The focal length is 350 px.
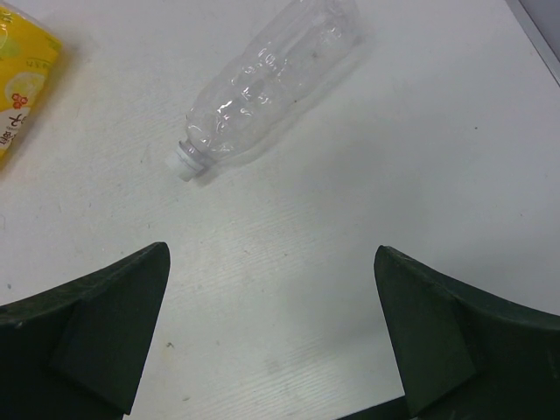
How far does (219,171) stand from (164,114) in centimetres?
8.8

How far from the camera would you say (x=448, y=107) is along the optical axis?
31.0 cm

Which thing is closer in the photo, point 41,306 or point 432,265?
point 41,306

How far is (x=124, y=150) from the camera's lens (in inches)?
14.00

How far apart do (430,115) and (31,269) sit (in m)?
0.421

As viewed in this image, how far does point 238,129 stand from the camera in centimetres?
30.0

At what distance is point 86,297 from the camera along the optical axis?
0.279 ft

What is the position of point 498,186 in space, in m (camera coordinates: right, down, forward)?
(0.189, -0.019, 0.293)

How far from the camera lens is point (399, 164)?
1.014 feet

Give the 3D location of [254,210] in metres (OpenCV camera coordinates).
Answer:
(-0.022, 0.001, 0.324)

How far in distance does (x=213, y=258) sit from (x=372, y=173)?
16.6cm

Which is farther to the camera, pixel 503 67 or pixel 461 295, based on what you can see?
pixel 503 67

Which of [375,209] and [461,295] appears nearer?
[461,295]

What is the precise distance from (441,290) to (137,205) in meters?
0.313

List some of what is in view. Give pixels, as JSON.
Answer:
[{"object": "clear bottle", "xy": [262, 88]}]

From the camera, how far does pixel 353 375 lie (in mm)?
288

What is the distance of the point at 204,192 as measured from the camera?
33.4cm

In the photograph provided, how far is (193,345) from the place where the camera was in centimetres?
31.3
